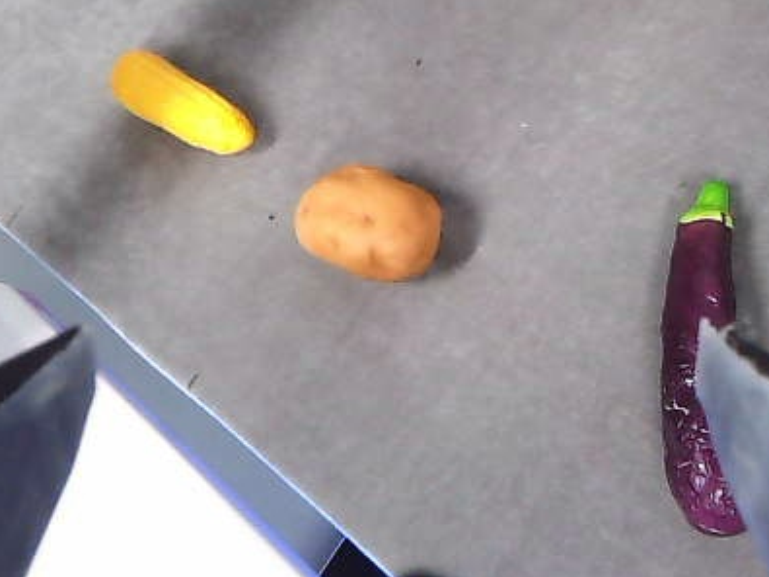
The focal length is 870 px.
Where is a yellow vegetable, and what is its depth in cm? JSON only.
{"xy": [182, 100], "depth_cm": 59.1}
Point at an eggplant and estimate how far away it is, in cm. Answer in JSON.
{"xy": [682, 392], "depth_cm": 40.0}
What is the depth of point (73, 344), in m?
0.106
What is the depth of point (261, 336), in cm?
53.8
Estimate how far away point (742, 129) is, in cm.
47.3
